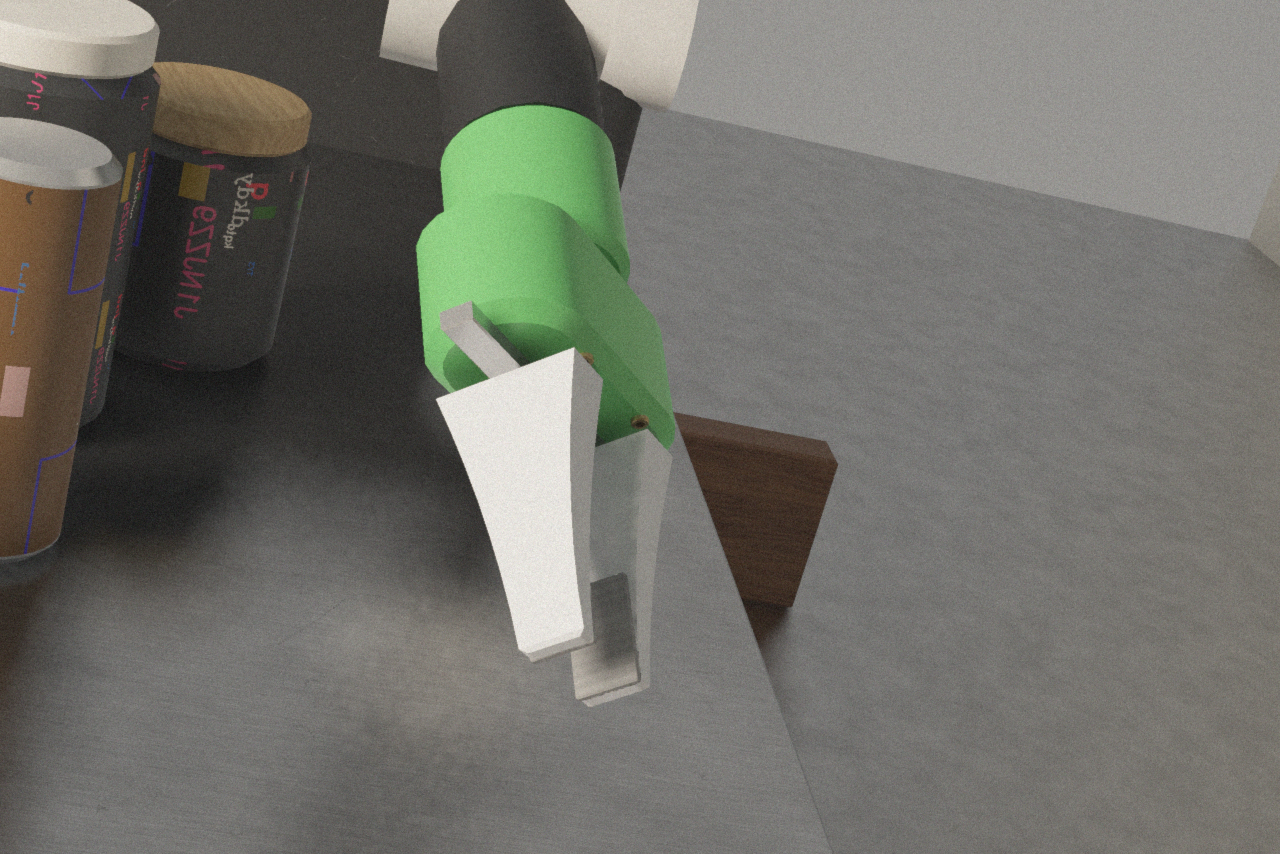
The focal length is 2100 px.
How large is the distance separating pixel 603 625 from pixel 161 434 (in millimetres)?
314

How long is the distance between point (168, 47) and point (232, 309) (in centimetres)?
36.9

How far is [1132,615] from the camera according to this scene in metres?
3.086

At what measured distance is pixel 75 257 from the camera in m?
0.634

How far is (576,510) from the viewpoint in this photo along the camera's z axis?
0.510 m

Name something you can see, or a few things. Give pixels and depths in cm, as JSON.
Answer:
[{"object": "jar", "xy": [214, 220], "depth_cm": 82.1}]

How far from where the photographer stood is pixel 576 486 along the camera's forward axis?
20.20 inches

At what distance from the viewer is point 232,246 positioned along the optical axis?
2.719ft

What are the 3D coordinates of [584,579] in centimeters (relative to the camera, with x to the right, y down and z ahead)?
(-1.3, 3.7, 50.5)

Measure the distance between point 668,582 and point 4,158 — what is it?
29.3 cm

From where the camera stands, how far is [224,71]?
86.8 centimetres

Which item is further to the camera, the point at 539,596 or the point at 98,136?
the point at 98,136

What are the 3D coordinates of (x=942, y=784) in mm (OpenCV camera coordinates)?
(356, 421, 2474)

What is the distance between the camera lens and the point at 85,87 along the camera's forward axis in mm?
702

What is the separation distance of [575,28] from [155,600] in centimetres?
22.8

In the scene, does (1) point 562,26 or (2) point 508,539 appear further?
(1) point 562,26

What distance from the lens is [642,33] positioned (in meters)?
0.888

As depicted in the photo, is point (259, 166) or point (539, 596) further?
point (259, 166)
